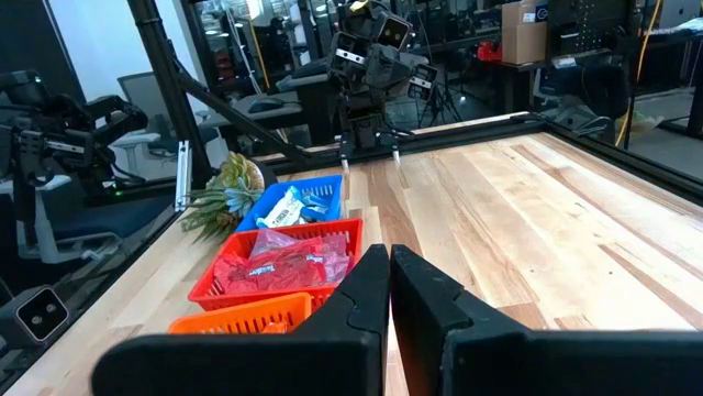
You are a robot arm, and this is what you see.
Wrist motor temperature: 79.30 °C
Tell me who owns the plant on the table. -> I can't tell who owns the plant from the photo.
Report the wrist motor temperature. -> The wrist motor temperature is 79.30 °C.
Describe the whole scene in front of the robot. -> A black gripper reaches over a light wooden tabletop where plastic baskets in different colors stand in a row, some holding packaged items, next to a succulent-like plant. Other robot arms are mounted around the table. Office chairs, cardboard boxes and equipment fill the background.
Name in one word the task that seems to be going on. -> Sorting
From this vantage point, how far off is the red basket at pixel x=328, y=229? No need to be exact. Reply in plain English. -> Measured from the camera, the red basket at pixel x=328, y=229 is 0.39 m away.
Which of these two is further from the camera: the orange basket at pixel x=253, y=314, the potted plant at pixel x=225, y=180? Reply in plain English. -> Measured from the camera, the farther of the orange basket at pixel x=253, y=314 and the potted plant at pixel x=225, y=180 is the potted plant.
